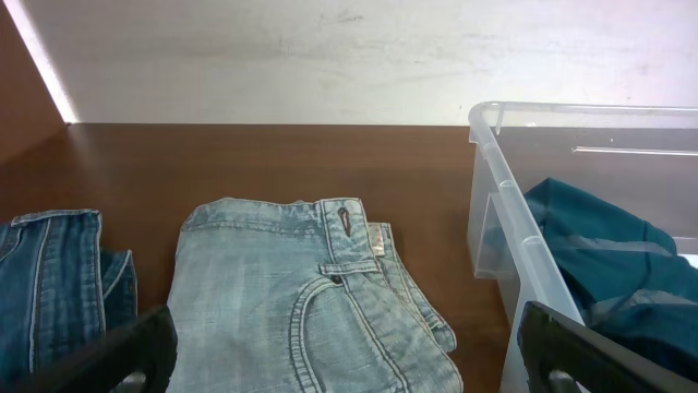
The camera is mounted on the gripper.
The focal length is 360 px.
Horizontal side of the fingertips where the dark garment at x=630, y=282 appears: right
Decreasing the gripper's distance from the container at x=618, y=151 requires a lateral move to the right.
Vertical direction of the dark garment at x=630, y=282 from the container at x=618, y=151 in the frame: down
